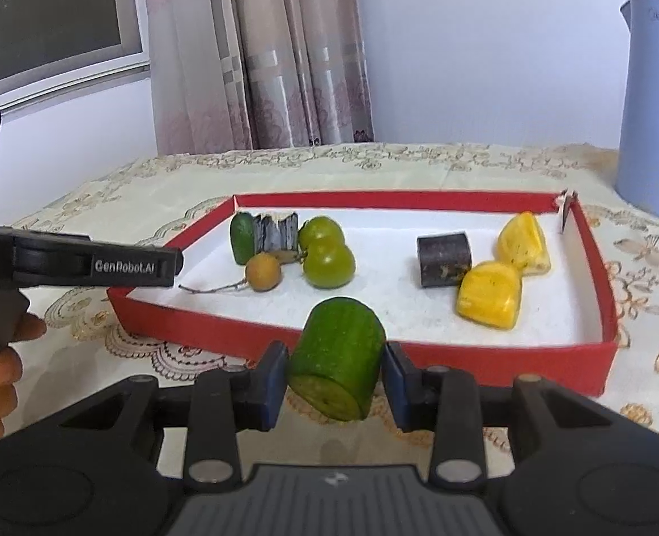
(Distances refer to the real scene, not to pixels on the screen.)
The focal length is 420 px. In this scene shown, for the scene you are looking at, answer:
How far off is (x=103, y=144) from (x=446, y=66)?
1008 millimetres

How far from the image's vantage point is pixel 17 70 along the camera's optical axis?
782 mm

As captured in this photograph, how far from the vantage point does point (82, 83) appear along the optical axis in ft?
2.942

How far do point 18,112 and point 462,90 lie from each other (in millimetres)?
1246

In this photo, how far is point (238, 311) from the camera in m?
0.291

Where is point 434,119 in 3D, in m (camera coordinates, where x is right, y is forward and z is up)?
(0.329, 1.240, 0.463)

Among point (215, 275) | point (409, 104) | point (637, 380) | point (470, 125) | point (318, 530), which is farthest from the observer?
point (409, 104)

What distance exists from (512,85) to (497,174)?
0.752 m

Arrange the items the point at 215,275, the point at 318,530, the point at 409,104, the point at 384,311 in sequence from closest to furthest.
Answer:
the point at 318,530, the point at 384,311, the point at 215,275, the point at 409,104

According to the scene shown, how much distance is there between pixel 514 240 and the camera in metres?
0.281

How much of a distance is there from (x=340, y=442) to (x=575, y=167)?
464mm

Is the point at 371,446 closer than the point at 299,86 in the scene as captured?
Yes

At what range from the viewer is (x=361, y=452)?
181mm

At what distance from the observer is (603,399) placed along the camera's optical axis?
0.573ft

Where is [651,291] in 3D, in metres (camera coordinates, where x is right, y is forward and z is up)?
(0.224, 0.231, -0.020)

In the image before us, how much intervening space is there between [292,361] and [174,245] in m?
0.244

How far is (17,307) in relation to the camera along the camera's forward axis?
0.178 m

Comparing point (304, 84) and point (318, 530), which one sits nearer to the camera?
point (318, 530)

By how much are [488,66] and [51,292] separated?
1.168 metres

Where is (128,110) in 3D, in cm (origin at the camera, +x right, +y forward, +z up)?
(-55.3, 101.0, 42.5)

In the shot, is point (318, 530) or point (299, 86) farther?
point (299, 86)

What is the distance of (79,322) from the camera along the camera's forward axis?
1.006ft

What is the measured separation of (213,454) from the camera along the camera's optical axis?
63mm
